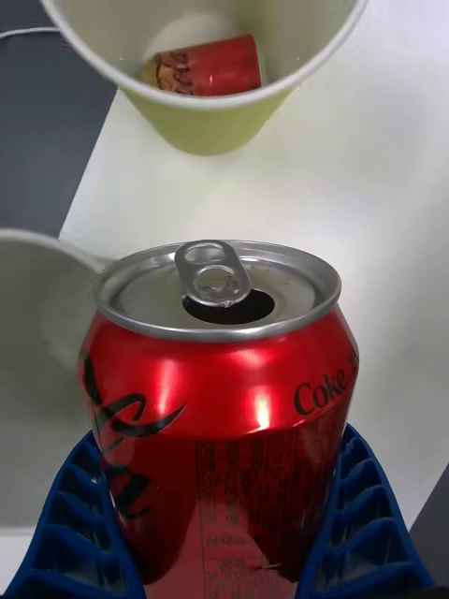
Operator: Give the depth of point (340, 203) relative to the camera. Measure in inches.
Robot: 18.1in.
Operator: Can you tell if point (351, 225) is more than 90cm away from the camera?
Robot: No.
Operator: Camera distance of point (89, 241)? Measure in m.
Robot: 0.449m.
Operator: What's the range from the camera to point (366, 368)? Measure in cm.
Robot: 48.4cm.
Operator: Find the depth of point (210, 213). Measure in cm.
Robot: 45.2cm.
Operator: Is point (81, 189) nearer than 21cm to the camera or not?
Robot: No.
